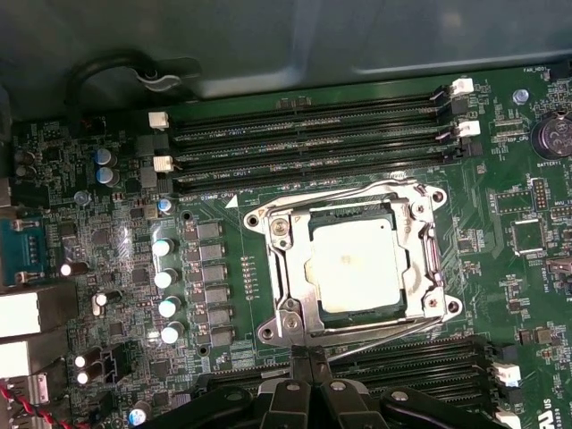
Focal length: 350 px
Input: In this picture, how far from the camera is the spot at pixel column 475, row 187? Reply in plain English.
Output: Roughly 7.1 inches from the viewpoint.
Input: In three-dimensional space, how far apart are the spot at pixel column 526, row 300 and the spot at pixel column 69, row 303? Reply in plain English.
Output: About 8.9 inches.
Input: Say the depth of the spot at pixel column 417, row 203. Reply in plain English.
Output: The camera is 6.8 inches from the spot at pixel column 417, row 203.
Input: What's the camera's distance to the spot at pixel column 69, row 303? Reply in plain English.
Output: Roughly 6.5 inches.
Input: What's the range from the camera to the spot at pixel column 188, row 247? Reply in plain English.
Output: 6.8 inches from the camera.
Input: Range to the spot at pixel column 513, row 252? Reply in plain English.
Output: That's 7.1 inches.
Input: Calculate the distance from the spot at pixel column 475, row 187 to the spot at pixel column 188, row 247. Reply in plain English.
Output: Close to 5.8 inches.
